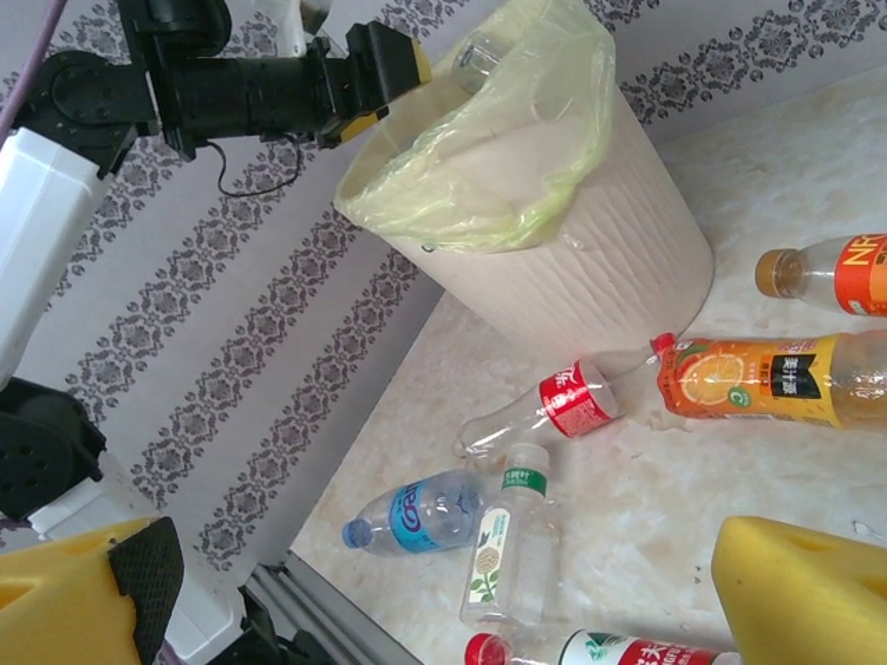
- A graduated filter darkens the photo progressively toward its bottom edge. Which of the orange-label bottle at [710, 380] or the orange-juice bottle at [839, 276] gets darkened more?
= the orange-label bottle
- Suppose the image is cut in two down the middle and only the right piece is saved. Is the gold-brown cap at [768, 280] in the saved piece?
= yes
